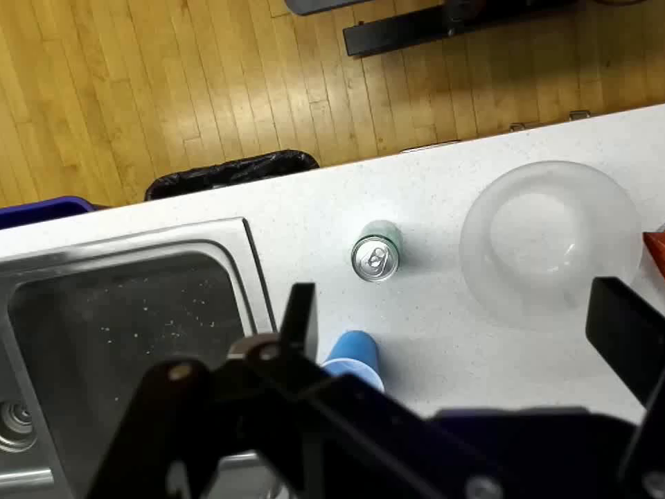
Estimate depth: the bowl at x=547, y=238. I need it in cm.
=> The camera is 64.0 centimetres from the bowl at x=547, y=238.
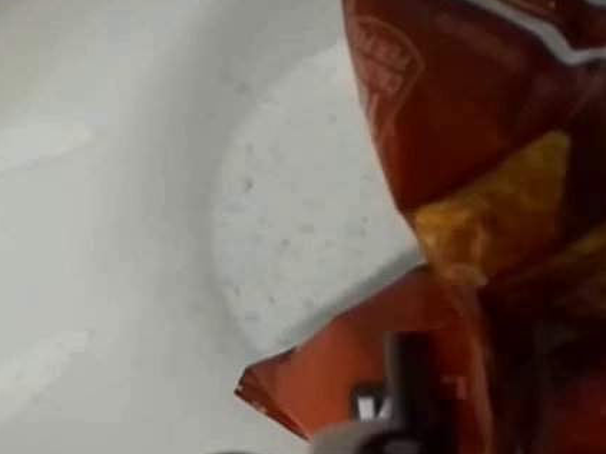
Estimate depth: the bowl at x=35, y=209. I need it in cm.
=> The camera is 21.2 centimetres from the bowl at x=35, y=209.
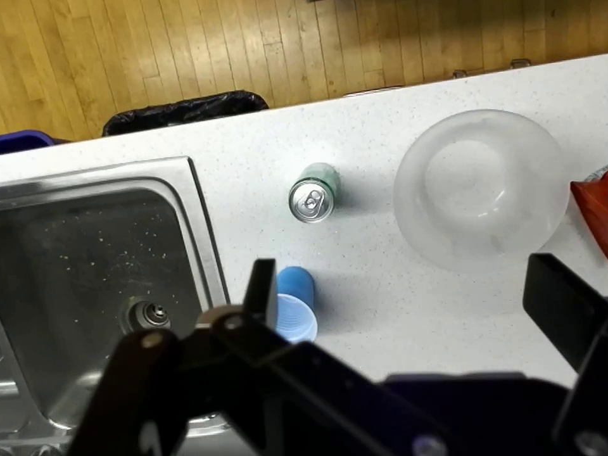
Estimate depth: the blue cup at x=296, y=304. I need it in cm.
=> The camera is 58.1 centimetres from the blue cup at x=296, y=304.
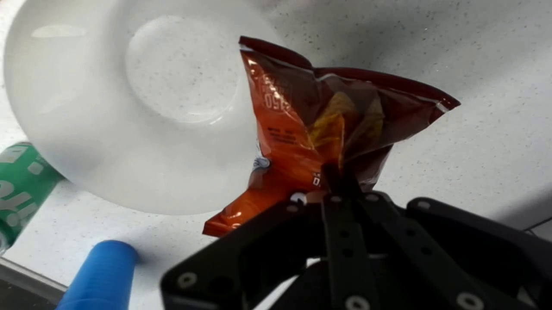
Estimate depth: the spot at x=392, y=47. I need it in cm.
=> The camera is 30.8 centimetres from the spot at x=392, y=47.
